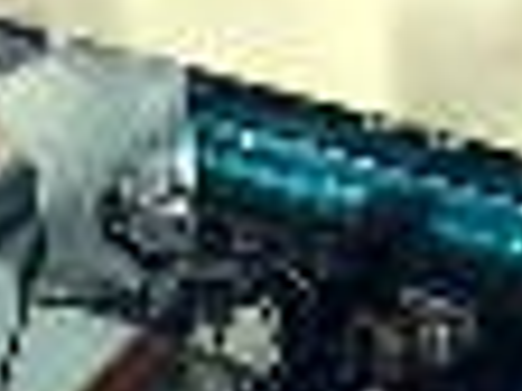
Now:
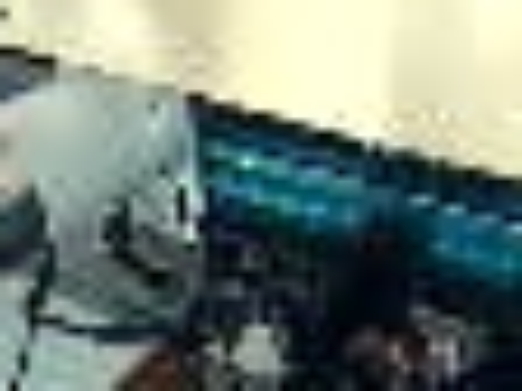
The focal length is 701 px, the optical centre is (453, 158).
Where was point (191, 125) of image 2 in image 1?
[186, 99]
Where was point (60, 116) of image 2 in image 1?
[54, 91]
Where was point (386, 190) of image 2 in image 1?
[383, 166]
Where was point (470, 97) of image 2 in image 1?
[466, 73]
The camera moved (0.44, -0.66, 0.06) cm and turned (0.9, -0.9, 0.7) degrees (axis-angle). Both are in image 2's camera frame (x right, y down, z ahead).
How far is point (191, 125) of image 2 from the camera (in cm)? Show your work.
In image 1: (186, 99)
Lens distortion: too large to triangulate
Depth by eye ≈ 48.0 cm
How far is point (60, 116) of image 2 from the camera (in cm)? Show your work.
In image 1: (54, 91)
Lens distortion: too large to triangulate
Depth by eye ≈ 42.0 cm
